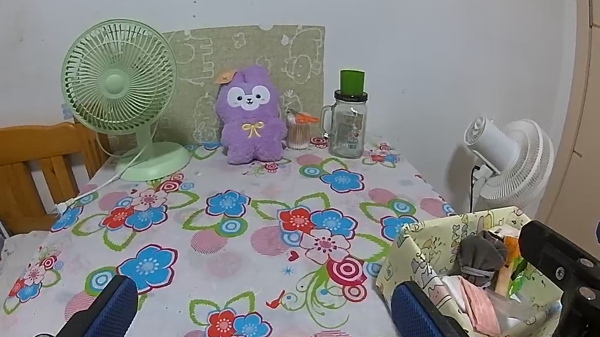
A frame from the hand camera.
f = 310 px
Would the purple plush bunny make it through a 31 centimeters-wide passage?
1) No 2) Yes
Answer:
2
Which has more distance from the camera: the green patterned board or the bench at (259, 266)?
1) the bench 2) the green patterned board
Answer:
2
what depth is the purple plush bunny at
1) 100.3 centimeters 2) 164.0 centimeters 3) 268.0 centimeters 4) 61.4 centimeters
Answer:
4
